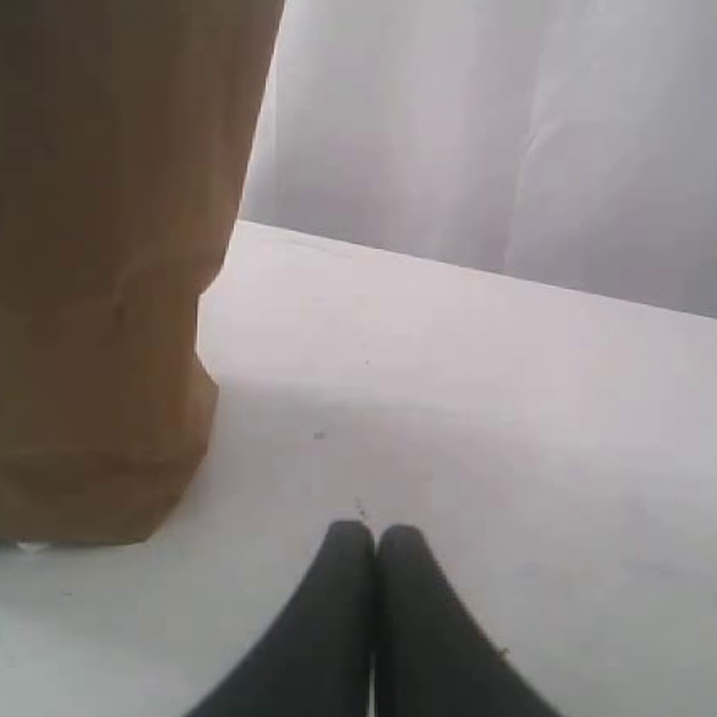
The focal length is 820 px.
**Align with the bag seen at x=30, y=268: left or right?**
left

